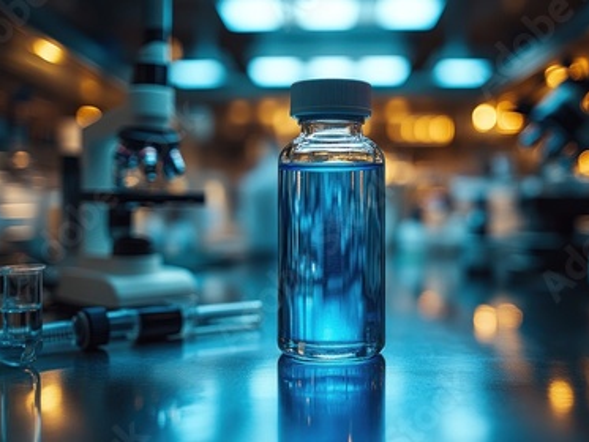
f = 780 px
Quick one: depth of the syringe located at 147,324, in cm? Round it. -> 34
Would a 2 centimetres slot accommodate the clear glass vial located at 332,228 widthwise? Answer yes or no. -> no
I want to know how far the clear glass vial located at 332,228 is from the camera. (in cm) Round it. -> 30
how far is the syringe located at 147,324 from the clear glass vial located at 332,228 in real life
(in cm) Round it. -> 10
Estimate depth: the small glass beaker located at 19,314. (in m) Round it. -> 0.31
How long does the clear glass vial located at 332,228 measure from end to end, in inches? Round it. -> 4
